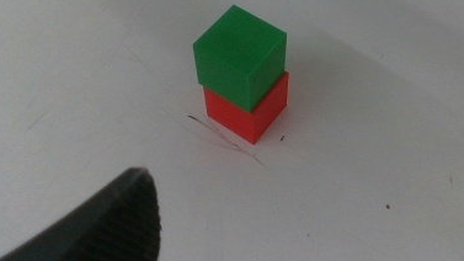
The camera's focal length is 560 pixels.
- How far do I shift left or right to line up with the green cube?
a) right by 2.0 inches b) left by 2.0 inches
- b
- How far is it, along the gripper's heading, from the fingertips to the green cube?
a) 40.9 inches b) 11.2 inches c) 21.4 inches d) 5.9 inches
- b
